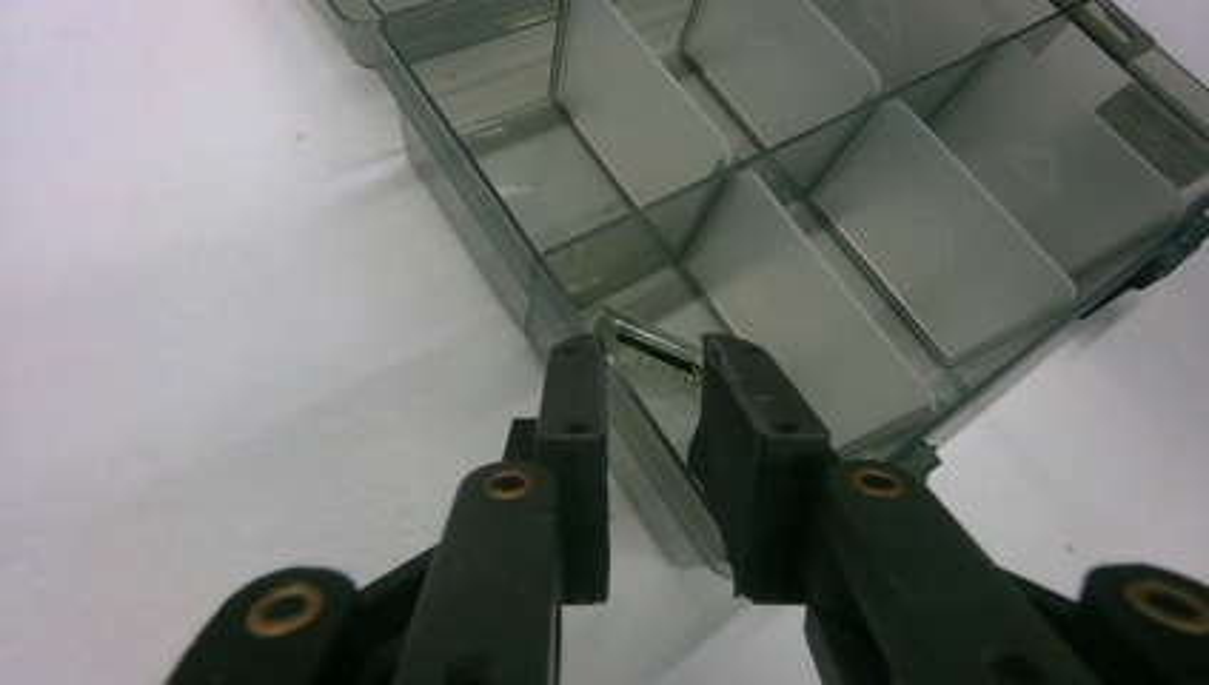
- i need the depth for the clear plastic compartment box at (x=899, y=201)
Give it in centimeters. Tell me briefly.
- The camera is 15.8 cm from the clear plastic compartment box at (x=899, y=201).
